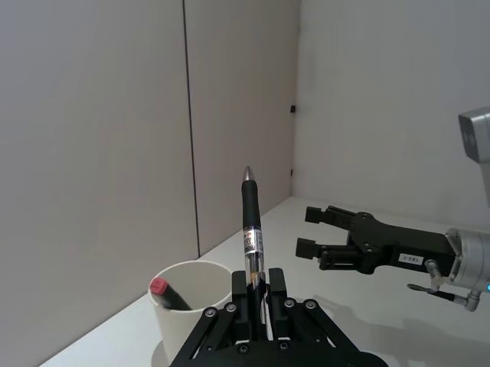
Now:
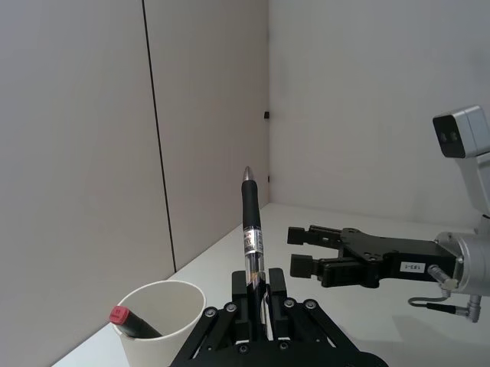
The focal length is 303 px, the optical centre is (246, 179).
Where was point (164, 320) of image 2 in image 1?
[195, 295]
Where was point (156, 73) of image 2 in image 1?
[191, 67]
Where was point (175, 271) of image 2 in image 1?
[201, 255]
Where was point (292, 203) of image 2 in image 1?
[314, 197]
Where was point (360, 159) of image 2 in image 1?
[385, 156]
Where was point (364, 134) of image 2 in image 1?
[389, 132]
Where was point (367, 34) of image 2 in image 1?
[398, 30]
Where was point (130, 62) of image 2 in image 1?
[168, 56]
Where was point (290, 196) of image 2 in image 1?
[312, 190]
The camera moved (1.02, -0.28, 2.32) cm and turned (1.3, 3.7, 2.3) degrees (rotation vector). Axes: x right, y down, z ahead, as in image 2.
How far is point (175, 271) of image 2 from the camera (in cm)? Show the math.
Match in image 1: (201, 255)
Lens distortion: small
Without the rotation = (201, 255) rotated by (-1.3, -3.7, -2.3) degrees = (184, 265)
Disparity in x = 184 - 175 = 9 px, too small to triangulate
Estimated depth ≈ 55.9 cm
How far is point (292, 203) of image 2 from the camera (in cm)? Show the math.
Match in image 1: (314, 197)
Lens distortion: small
Without the rotation = (314, 197) rotated by (-1.3, -3.7, -2.3) degrees = (295, 201)
Disparity in x = 295 - 292 = 3 px, too small to triangulate
Estimated depth ≈ 86.0 cm
